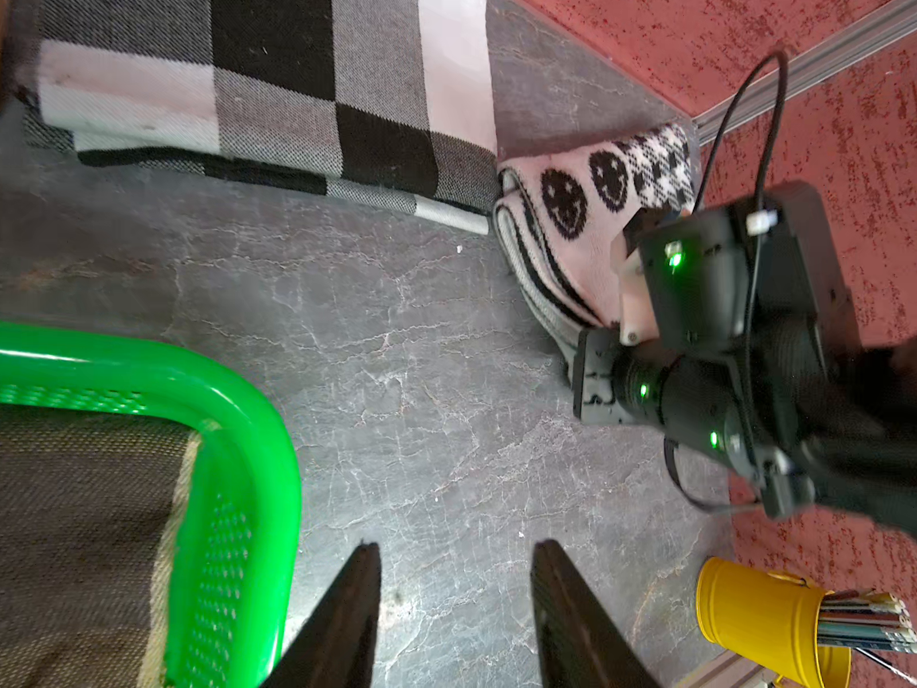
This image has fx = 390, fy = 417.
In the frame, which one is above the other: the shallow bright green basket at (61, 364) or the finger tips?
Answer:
The shallow bright green basket at (61, 364)
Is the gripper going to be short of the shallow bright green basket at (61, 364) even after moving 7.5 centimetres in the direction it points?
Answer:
No
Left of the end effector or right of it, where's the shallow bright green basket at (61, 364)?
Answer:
Left
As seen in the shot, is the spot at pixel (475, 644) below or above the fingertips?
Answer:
Below
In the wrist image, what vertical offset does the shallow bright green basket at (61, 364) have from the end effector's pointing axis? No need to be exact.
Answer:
2 centimetres up
